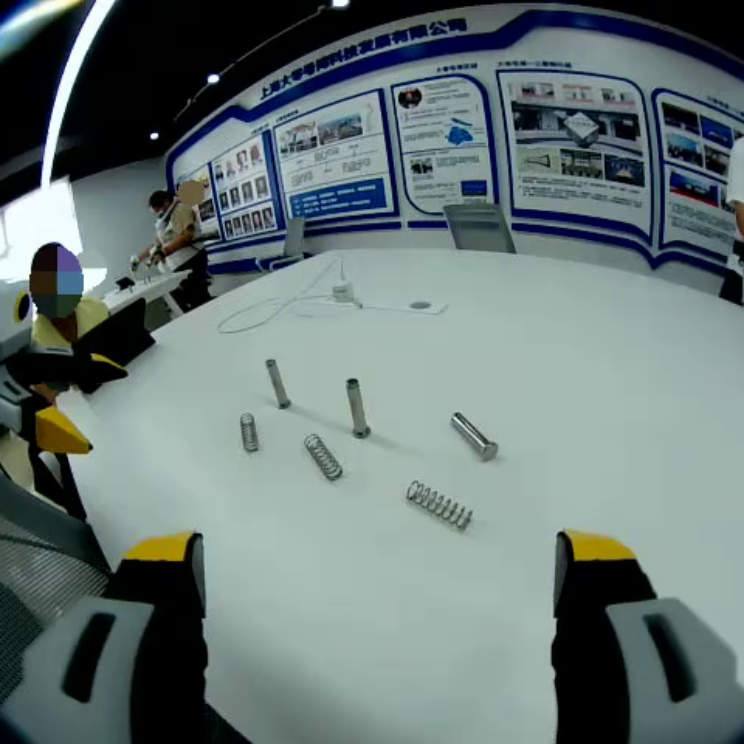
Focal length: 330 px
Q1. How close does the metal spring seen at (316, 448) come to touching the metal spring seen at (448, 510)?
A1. 2.3 in

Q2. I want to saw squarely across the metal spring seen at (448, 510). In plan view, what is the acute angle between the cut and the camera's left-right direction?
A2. 42 degrees

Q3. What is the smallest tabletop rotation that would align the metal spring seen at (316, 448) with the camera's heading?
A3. 29 degrees

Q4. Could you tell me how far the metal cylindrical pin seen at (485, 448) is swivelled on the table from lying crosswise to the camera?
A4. 66 degrees

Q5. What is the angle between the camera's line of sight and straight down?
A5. 60 degrees

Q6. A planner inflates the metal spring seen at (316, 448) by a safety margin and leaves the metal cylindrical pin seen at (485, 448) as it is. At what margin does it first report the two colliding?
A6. 4.2 in

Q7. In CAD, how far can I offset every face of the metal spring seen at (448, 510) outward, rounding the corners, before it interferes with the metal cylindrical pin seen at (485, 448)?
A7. 1.9 in

